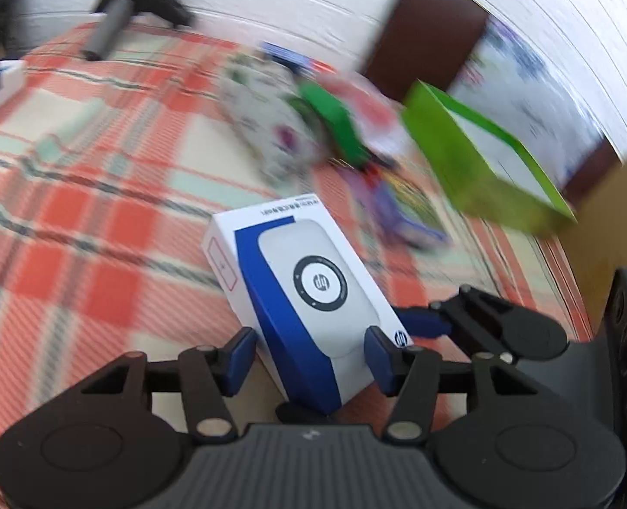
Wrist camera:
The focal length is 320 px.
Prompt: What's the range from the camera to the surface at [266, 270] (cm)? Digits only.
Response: 14

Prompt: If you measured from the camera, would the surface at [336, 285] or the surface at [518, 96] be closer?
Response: surface at [336, 285]

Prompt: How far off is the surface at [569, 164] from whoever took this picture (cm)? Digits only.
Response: 61

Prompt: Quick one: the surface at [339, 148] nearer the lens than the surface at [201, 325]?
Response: No.

